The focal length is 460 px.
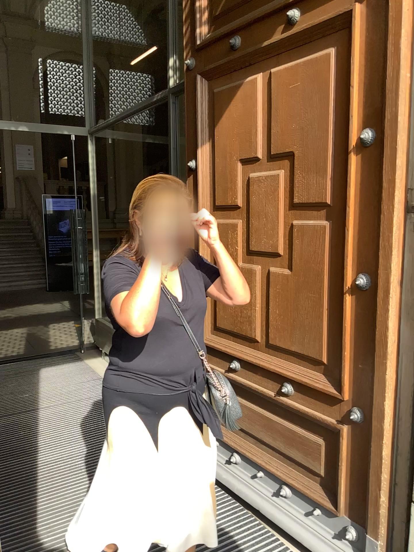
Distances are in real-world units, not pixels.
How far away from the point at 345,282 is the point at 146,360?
0.82m

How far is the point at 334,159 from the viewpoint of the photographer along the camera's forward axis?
1.76 m

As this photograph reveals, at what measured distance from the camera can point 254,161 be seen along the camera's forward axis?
216cm

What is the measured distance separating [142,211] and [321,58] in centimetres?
97

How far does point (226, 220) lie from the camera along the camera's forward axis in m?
2.38

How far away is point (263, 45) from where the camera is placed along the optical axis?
6.62ft

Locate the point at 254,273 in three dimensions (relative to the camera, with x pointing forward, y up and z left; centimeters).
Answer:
(221, -2, -23)

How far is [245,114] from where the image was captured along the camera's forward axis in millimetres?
2162

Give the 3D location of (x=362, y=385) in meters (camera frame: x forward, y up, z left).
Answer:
(1.77, -0.45, -0.60)

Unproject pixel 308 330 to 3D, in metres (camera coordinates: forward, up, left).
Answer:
(1.96, -0.26, -0.44)

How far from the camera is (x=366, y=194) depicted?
165 cm

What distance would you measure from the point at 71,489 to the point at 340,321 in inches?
68.1

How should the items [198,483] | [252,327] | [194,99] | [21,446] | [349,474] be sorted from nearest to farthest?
[198,483]
[349,474]
[252,327]
[194,99]
[21,446]

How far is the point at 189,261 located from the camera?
64.6 inches

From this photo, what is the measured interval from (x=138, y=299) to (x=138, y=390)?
0.34 meters

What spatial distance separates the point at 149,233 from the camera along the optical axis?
135cm

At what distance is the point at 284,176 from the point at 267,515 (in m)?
1.58

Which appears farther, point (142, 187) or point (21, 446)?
point (21, 446)

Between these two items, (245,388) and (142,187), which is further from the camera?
(245,388)

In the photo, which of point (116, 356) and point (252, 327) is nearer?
point (116, 356)

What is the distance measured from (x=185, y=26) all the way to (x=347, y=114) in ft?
4.18

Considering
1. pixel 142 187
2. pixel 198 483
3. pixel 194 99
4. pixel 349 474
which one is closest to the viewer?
pixel 142 187

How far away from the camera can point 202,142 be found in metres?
2.46
